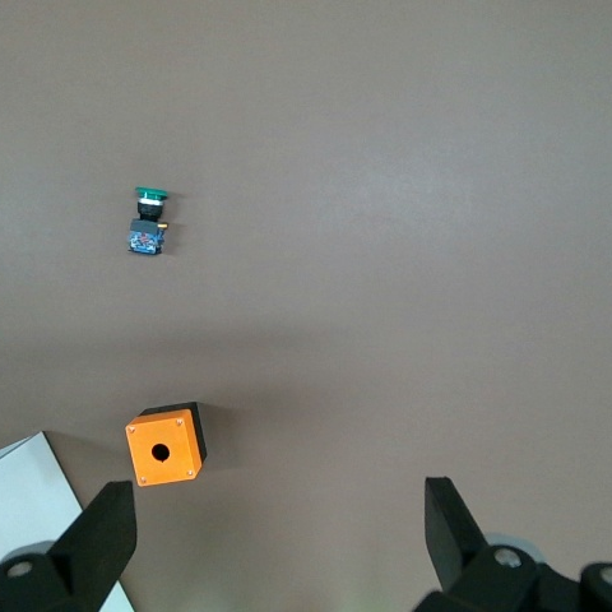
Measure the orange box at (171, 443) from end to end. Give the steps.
Real size ≈ 8.8 cm
Edge pixels: (130, 451), (203, 437)
Apparent size = √((203 − 130)² + (451 − 437)²) = 74 px
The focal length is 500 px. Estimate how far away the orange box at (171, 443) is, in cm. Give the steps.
Distance from the camera = focal length × real size ÷ apparent size = 500 × 8.8 ÷ 74 = 59.5 cm
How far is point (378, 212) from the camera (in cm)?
60.9
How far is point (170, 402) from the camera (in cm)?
64.4
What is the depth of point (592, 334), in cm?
62.1
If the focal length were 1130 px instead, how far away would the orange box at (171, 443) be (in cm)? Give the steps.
Distance from the camera = focal length × real size ÷ apparent size = 1130 × 8.8 ÷ 74 = 134.4 cm
